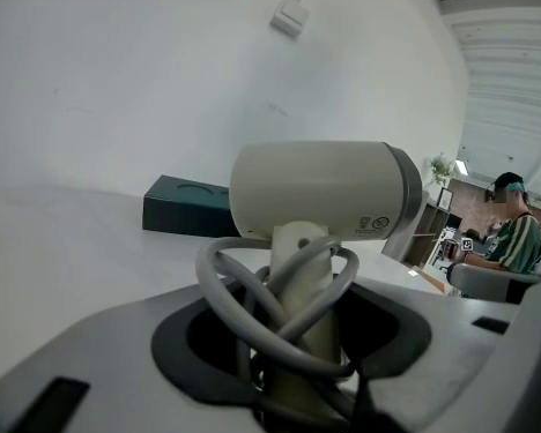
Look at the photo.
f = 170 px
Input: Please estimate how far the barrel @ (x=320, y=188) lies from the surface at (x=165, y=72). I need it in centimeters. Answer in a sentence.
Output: A straight line from the barrel @ (x=320, y=188) to the surface at (x=165, y=72) would be 45.6 cm long.
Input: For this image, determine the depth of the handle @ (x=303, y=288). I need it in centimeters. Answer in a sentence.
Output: The handle @ (x=303, y=288) is at a depth of 9.5 cm.
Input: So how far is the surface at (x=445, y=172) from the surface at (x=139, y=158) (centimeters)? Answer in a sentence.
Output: Between the surface at (x=445, y=172) and the surface at (x=139, y=158), the distance is 141.3 cm.
